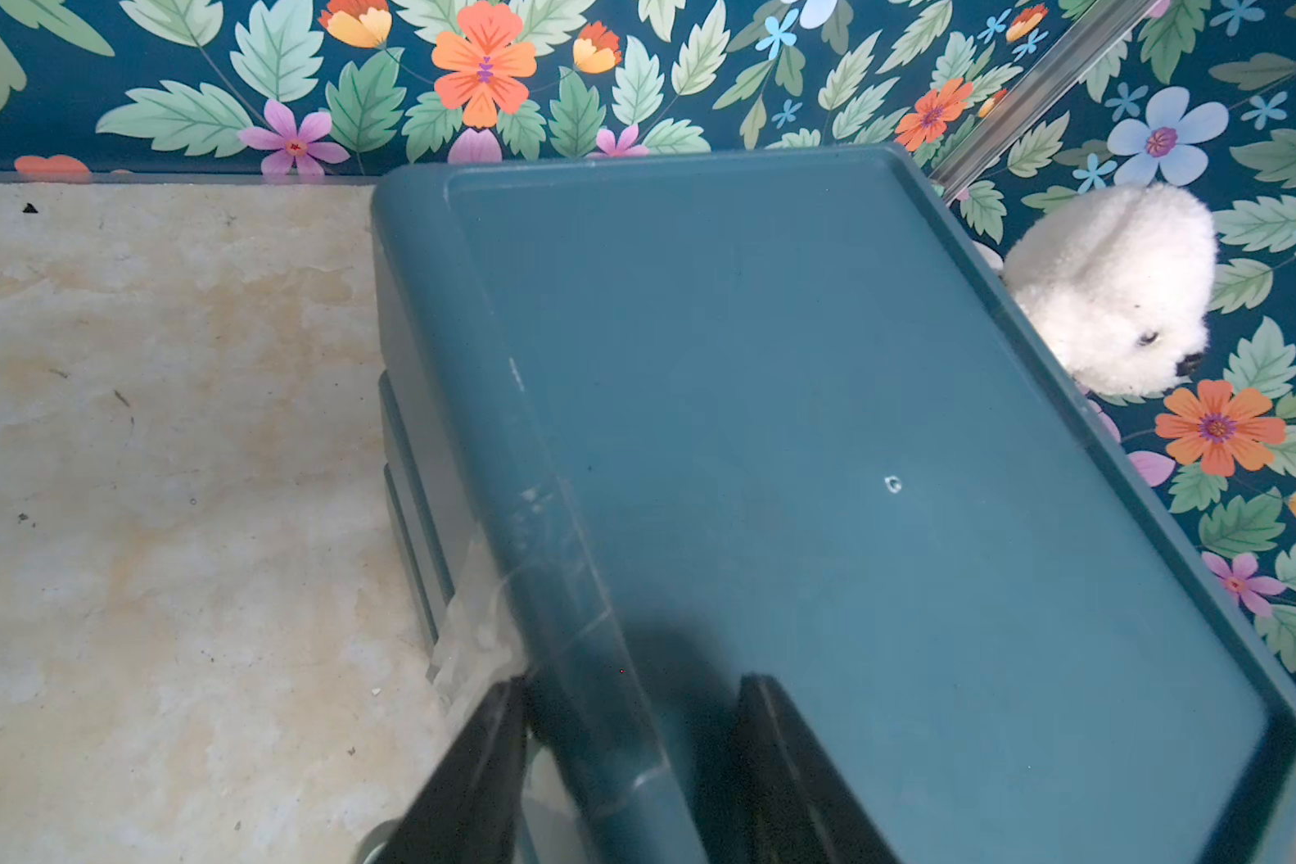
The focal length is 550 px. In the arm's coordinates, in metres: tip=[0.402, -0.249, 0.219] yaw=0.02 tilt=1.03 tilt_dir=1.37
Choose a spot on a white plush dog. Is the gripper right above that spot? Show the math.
White plush dog: at (1110, 271)
Spot straight below the gripper: (640, 706)
Gap right in the picture ≈ 0.317 m
Gap up in the picture ≈ 0.223 m
Picture right, in the arm's axes = (cos(yaw), sin(yaw)) = (cos(0.02), sin(0.02)) = (1.000, 0.020)
Picture up, in the arm's axes = (-sin(yaw), cos(yaw)) = (-0.020, 1.000)
Move = gap right × picture right + gap up × picture up = 0.317 × (1.000, 0.020) + 0.223 × (-0.020, 1.000) = (0.313, 0.229) m
Target = tip + move = (0.402, -0.249) + (0.313, 0.229) = (0.715, -0.020) m
Length of the move = √(0.313² + 0.229²) = 0.388 m
Lined up (within 0.02 m)? 0.388 ≥ 0.02, so no
